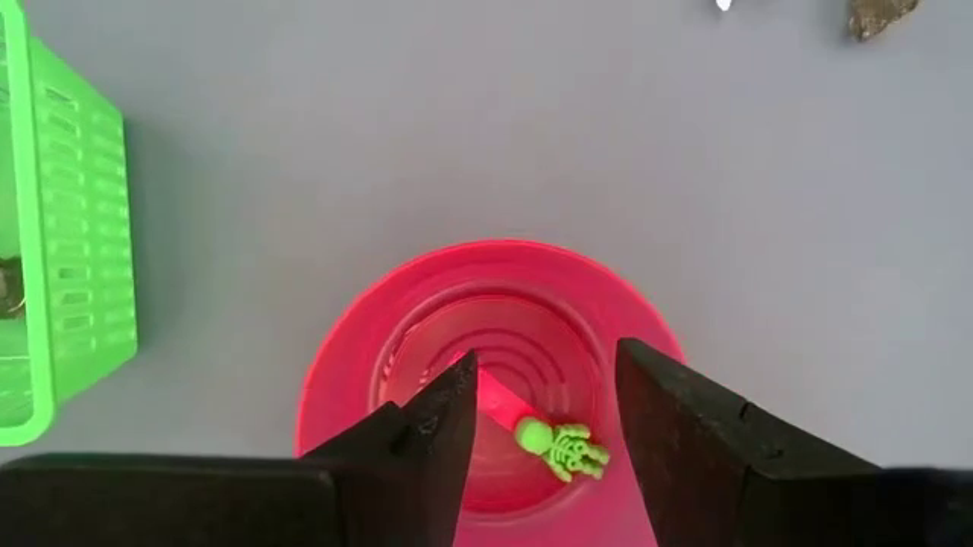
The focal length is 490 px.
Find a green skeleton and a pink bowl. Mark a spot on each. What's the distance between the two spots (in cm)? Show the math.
Green skeleton: at (558, 442), depth ≈ 17.5 cm
Pink bowl: at (522, 301), depth ≈ 18.0 cm
Difference across the image ≈ 5.2 cm
Depth difference = 18.0 - 17.5 = 0.5 cm
Distance = √(difference across the image² + depth difference²) = √(5.2² + 0.5²) = 5.2 cm
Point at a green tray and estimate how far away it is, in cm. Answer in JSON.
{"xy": [69, 341], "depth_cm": 13.2}
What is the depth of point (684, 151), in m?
0.190
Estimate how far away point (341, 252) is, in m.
0.182
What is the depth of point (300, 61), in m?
0.179
